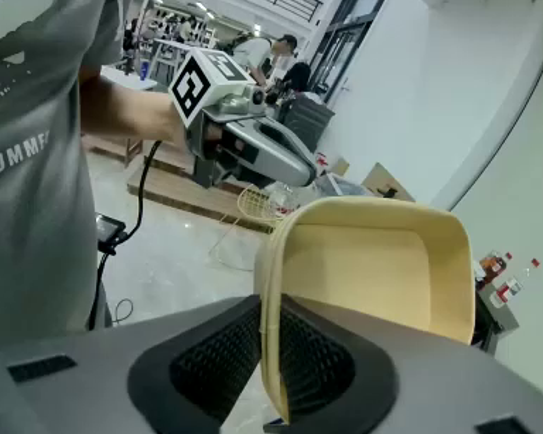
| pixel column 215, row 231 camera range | 1.7 metres |
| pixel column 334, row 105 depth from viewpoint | 2.9 metres |
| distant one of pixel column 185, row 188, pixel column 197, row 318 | pixel column 185, row 188 |
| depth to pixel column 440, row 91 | 1.2 metres |
